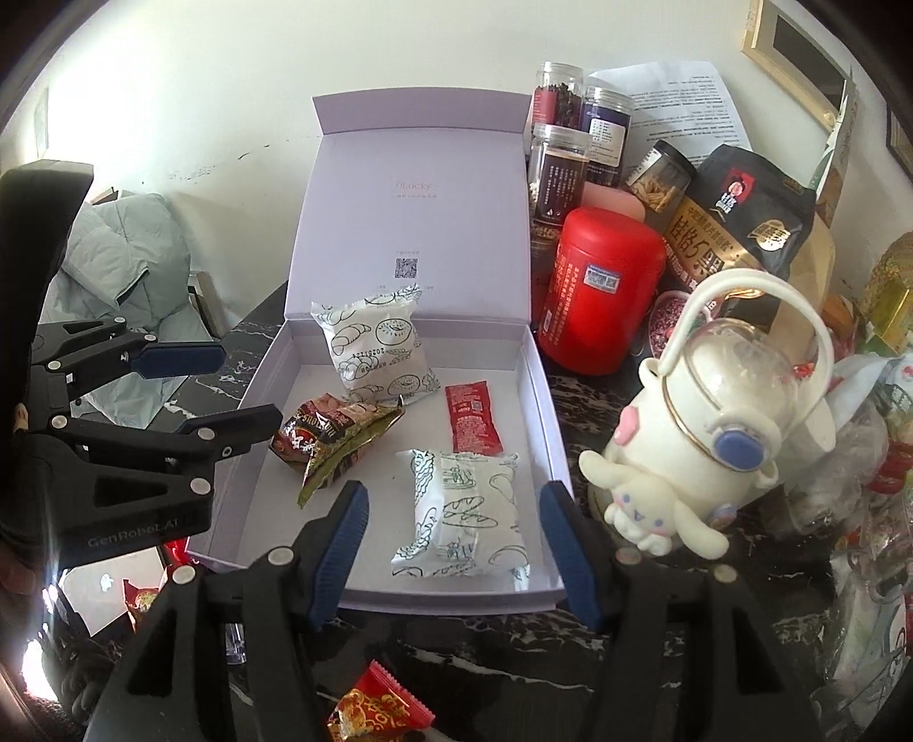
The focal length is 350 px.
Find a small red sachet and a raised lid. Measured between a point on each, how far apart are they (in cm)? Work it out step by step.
Small red sachet: pixel (472, 420), depth ≈ 28.8 cm
Raised lid: pixel (416, 194), depth ≈ 29.6 cm
Difference across the image ≈ 21.9 cm
Depth difference = 29.6 − 28.8 = 0.8 cm
Straight-line distance = √(difference across the image² + depth difference²) = √(21.9² + 0.8²) = 21.9 cm
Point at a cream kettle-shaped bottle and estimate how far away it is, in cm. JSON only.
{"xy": [724, 411], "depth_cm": 11.8}
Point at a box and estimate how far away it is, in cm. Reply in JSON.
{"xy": [545, 388], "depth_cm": 25.0}
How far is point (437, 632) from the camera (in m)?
0.180
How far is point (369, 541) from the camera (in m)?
0.217
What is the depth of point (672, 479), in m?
0.150
